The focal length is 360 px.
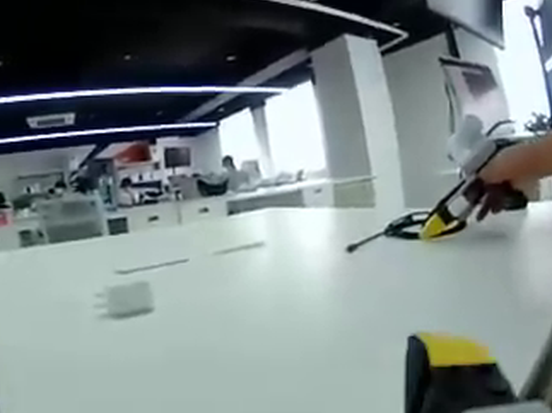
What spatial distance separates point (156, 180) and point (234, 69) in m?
2.27

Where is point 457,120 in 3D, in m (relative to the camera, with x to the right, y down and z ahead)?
(0.513, -0.219, 0.888)

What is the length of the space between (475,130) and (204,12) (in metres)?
3.71

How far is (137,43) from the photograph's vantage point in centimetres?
374.2

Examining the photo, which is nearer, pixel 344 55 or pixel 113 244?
pixel 113 244

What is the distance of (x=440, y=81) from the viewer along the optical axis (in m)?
4.73

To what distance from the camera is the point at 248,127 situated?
238.09 inches

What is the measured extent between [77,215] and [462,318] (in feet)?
7.27

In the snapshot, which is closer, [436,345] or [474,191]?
[436,345]

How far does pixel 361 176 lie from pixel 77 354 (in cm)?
454.9

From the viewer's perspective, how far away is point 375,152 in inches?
177.46

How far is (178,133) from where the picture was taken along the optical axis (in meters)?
5.94

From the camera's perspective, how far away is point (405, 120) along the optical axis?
5398mm

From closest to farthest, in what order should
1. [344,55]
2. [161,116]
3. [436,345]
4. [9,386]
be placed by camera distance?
[436,345], [9,386], [344,55], [161,116]

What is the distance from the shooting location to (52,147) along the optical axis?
497.4 cm

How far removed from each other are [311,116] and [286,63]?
1037 millimetres

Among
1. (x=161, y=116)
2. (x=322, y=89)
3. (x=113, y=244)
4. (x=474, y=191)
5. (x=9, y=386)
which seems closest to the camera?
(x=9, y=386)

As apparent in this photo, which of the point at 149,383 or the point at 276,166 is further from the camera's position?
the point at 276,166

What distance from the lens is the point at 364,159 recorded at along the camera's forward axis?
4.54 meters

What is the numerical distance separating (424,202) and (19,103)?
6356mm

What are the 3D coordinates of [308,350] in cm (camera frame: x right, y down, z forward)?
(2.9, 11.2, 26.6)

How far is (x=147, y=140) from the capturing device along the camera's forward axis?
18.944 ft

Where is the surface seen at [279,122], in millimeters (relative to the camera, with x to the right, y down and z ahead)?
(81, -1441, 6094)
